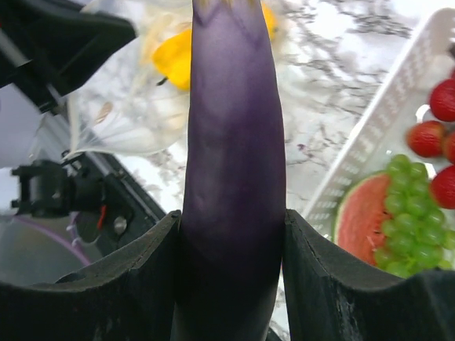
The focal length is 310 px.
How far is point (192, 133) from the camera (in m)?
0.110
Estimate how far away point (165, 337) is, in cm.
9.7
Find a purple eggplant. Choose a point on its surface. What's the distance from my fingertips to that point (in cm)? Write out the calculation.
Where the fingertips would meet: at (236, 215), depth ≈ 14.9 cm
Purple eggplant: at (234, 198), depth ≈ 10.9 cm
Forward = object depth − fingertip depth = 10.9 − 14.9 = -4.0 cm
Right of the fingertips ≈ 0.1 cm
Down from the fingertips ≈ -1.1 cm
Total distance = √(forward² + right² + down²) = √((-4.0)² + 0.1² + (-1.1)²) = 4.1 cm
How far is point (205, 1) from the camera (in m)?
0.100
